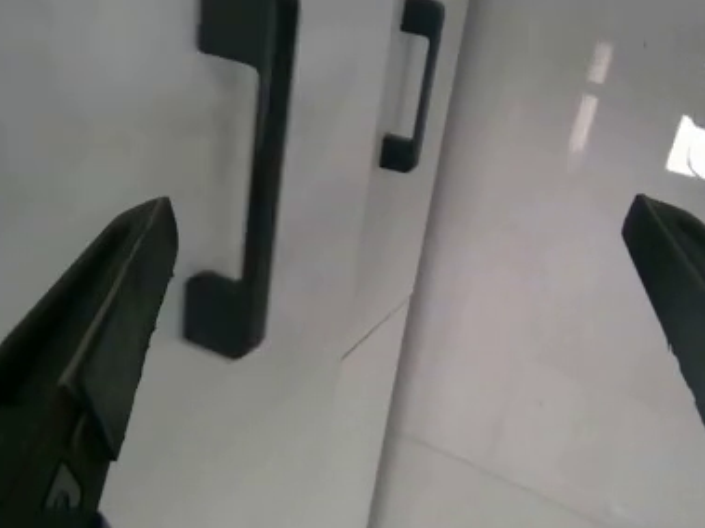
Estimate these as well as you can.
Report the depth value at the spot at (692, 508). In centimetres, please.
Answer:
56.1cm.
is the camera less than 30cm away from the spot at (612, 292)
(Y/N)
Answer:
N.
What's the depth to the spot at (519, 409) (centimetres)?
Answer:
60.2cm.
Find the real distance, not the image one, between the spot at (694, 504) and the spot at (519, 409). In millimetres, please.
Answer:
171mm.
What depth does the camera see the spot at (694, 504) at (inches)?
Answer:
22.0in.
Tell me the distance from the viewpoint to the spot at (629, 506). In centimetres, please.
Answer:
58.9cm.
